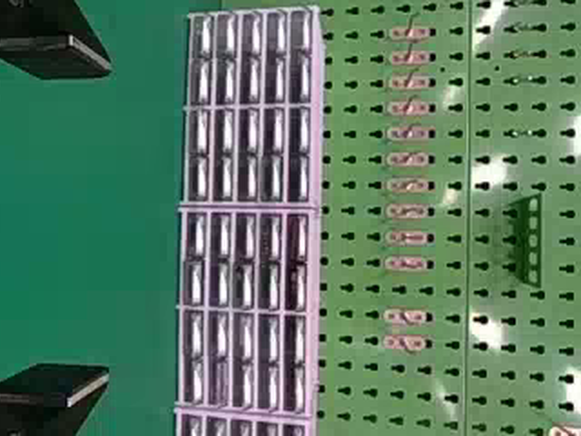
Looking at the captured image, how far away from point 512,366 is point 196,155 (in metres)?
0.682

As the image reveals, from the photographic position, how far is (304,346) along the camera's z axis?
0.613 m

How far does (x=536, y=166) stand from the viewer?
0.716 metres

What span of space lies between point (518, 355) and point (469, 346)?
8.8 cm

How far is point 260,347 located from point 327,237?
0.871ft

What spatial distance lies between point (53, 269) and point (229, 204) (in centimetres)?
29.8

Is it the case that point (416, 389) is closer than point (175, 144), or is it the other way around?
point (175, 144)

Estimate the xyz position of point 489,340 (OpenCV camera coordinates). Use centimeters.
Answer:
(37.0, 22.8, 71.5)

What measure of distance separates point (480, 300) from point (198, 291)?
0.511 metres

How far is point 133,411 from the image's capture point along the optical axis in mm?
526

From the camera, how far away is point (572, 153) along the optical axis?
707 mm

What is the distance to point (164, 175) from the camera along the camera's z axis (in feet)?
1.994

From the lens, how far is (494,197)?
72.4cm

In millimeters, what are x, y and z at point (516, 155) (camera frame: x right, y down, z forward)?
(424, -118, 723)

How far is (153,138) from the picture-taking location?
1.886 ft

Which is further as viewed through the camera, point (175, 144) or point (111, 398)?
point (175, 144)

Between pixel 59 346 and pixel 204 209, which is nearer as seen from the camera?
pixel 59 346

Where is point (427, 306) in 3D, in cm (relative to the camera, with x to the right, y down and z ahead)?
(26.0, 16.7, 73.6)

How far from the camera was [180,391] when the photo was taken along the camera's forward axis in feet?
2.128

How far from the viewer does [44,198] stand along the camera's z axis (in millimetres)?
378

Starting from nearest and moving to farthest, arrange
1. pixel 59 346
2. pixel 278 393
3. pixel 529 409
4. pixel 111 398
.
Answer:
1. pixel 59 346
2. pixel 111 398
3. pixel 278 393
4. pixel 529 409

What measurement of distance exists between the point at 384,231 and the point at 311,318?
0.741ft

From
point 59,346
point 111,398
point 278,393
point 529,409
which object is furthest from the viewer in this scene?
point 529,409
